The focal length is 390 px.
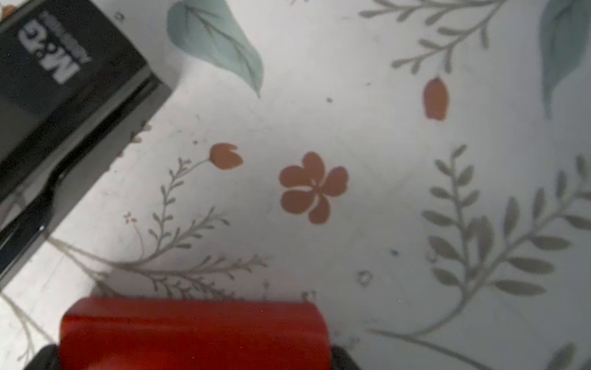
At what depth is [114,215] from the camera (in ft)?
0.316

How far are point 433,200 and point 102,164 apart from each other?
3.27 inches

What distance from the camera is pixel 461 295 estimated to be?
4.34 inches

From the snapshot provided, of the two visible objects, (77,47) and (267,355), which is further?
(267,355)

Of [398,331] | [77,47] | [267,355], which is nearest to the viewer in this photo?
[77,47]

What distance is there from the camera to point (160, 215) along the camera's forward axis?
0.098 metres

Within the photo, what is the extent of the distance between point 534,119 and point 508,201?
0.020 m

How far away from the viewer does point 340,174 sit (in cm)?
10.5

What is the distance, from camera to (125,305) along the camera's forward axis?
9.0 cm

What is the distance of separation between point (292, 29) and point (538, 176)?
68 mm

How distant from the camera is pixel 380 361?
0.354ft

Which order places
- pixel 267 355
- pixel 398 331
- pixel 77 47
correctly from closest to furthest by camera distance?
pixel 77 47, pixel 267 355, pixel 398 331

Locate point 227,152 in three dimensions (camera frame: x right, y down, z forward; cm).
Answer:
(-1.8, -0.8, 10.0)

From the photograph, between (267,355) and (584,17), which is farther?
(584,17)

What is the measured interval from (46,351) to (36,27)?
0.223ft

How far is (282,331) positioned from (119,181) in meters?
0.053

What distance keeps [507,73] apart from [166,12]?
0.285ft

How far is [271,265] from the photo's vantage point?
10.3cm

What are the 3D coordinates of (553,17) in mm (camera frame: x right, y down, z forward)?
(60, -39, 111)

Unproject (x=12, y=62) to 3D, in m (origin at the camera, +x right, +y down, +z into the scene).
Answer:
(-0.050, -0.020, 0.058)

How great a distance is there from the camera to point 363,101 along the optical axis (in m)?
0.105

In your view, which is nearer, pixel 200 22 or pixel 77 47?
pixel 77 47

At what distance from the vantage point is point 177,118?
9.8cm
